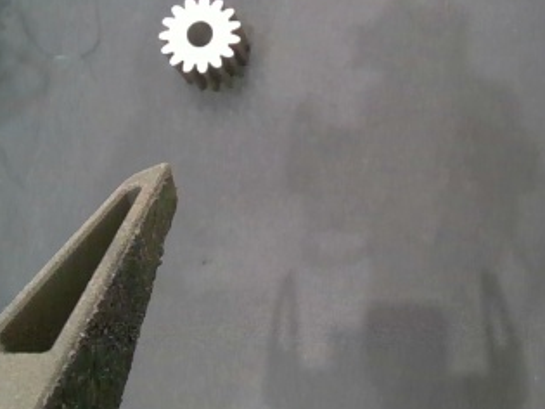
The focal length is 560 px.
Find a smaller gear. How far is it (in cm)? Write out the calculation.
Location: (206, 40)
Endpoints: (173, 8), (239, 74)
Span in pixels = √((239 − 173)² + (74 − 8)²) = 93 px
Physical span ≈ 4.7 cm
Distance from the camera = focal length × physical span / span in pixels = 560 × 4.7 / 93 = 28.3 cm
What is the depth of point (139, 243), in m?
0.103
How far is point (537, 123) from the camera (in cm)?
29.7
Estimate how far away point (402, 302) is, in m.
0.288
